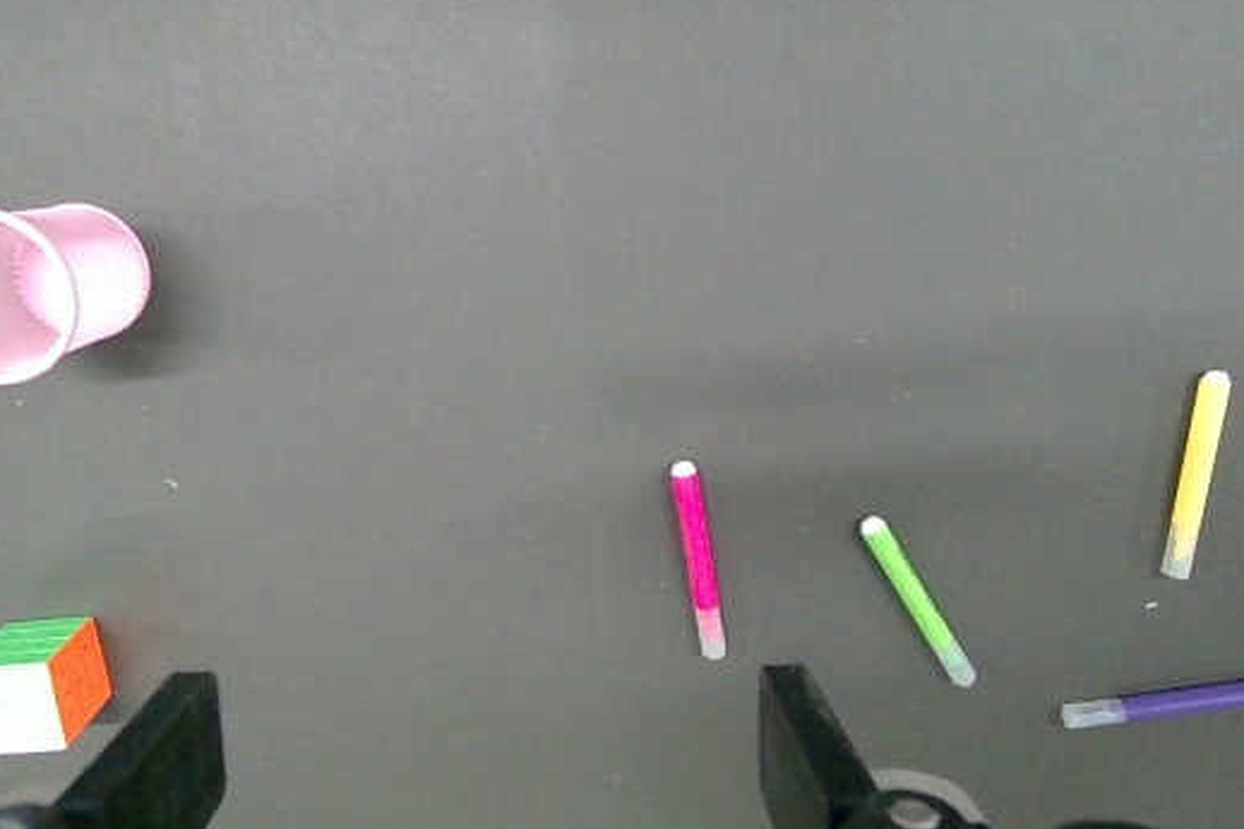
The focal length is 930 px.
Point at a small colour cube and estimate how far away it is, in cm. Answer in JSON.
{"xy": [32, 683], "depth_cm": 55.7}
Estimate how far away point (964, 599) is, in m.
0.593
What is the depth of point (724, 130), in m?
0.530
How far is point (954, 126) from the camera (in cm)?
52.6
